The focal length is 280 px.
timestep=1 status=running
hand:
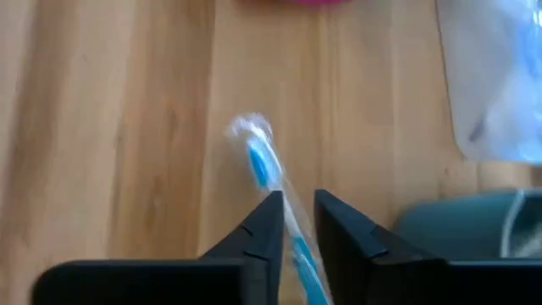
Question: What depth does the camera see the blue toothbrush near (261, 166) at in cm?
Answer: 15.6 centimeters.

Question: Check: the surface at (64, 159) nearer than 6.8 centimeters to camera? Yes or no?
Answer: No.

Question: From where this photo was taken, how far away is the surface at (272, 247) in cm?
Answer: 6.5 centimeters.

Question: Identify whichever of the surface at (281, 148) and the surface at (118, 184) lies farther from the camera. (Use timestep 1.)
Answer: The surface at (281, 148).

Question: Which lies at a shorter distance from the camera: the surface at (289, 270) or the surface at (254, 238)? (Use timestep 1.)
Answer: The surface at (254, 238).

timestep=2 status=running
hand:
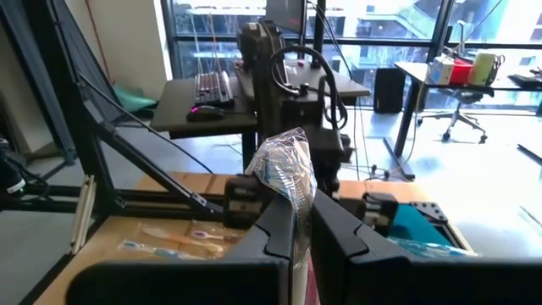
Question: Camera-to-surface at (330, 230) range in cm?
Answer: 7.0 centimeters.

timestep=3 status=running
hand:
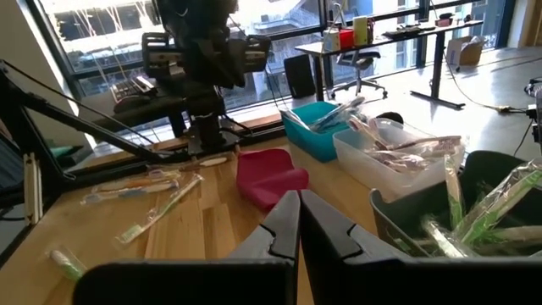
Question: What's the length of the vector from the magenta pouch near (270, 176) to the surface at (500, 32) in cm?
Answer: 535.6 centimeters.

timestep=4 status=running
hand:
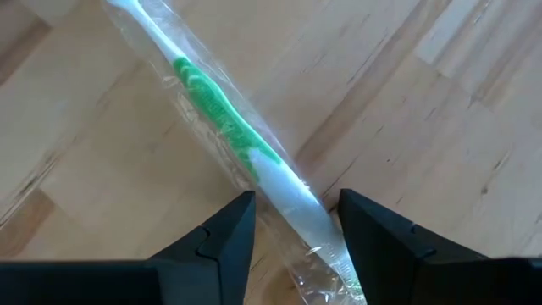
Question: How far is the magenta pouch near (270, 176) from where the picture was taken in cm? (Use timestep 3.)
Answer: 49.8 centimeters.

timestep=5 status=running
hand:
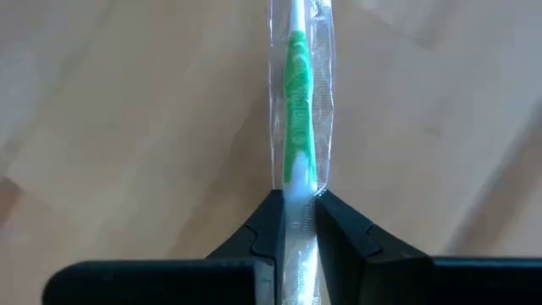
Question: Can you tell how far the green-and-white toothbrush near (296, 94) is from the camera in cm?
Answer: 10.1 centimeters.

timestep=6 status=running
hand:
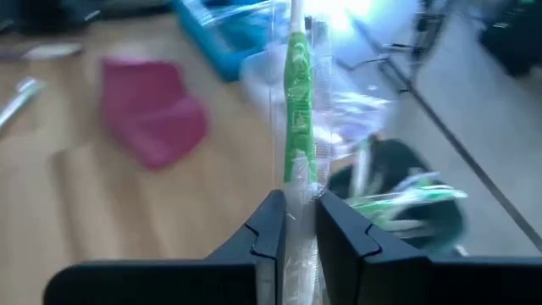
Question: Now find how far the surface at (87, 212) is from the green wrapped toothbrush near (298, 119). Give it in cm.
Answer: 31.4 centimeters.

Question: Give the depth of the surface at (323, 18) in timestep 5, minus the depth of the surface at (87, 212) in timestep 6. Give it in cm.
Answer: -19.3 centimeters.

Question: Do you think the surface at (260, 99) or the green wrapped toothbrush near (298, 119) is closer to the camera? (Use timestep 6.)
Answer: The green wrapped toothbrush near (298, 119).

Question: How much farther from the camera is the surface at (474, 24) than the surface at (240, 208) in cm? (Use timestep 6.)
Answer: 211.3 centimeters.

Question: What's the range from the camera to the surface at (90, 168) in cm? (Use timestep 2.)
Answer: 54.5 centimeters.

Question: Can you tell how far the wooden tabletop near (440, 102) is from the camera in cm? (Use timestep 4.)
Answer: 10.8 centimeters.

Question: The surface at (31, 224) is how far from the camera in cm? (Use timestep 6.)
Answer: 29.2 centimeters.

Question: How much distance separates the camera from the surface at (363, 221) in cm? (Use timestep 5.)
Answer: 7.6 centimeters.

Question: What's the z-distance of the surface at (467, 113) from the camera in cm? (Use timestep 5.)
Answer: 11.2 centimeters.

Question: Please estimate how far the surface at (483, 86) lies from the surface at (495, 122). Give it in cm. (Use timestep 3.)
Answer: 104.4 centimeters.

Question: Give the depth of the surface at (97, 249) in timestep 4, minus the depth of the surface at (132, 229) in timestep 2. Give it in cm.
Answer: -45.9 centimeters.

